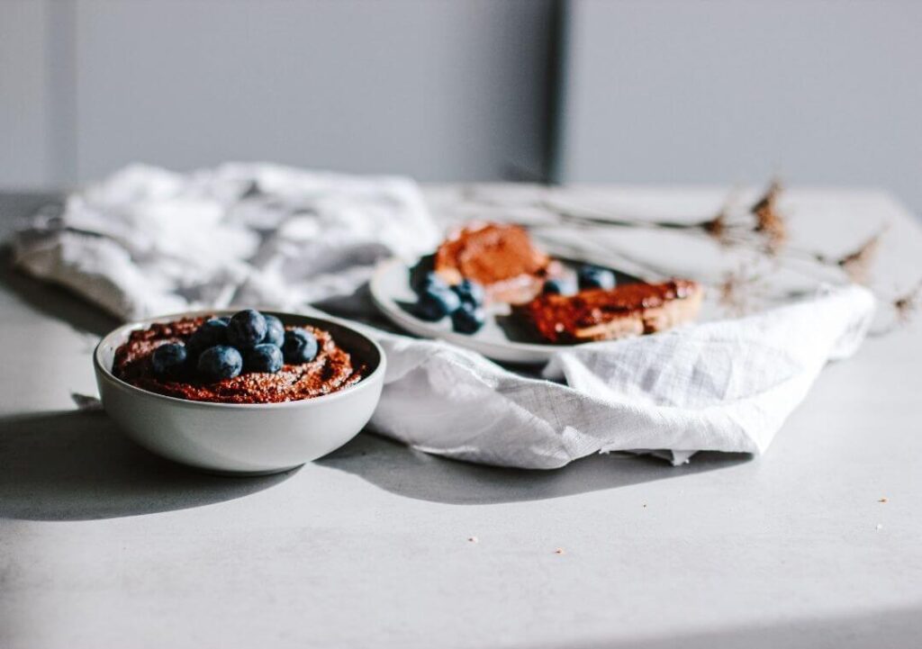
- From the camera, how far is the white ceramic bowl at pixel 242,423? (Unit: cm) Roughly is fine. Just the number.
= 70
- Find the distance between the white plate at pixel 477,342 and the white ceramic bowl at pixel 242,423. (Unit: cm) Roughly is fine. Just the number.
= 18
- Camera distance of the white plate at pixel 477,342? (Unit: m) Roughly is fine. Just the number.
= 0.84
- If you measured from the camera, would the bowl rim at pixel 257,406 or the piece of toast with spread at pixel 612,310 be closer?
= bowl rim
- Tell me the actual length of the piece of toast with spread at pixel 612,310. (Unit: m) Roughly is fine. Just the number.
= 0.10
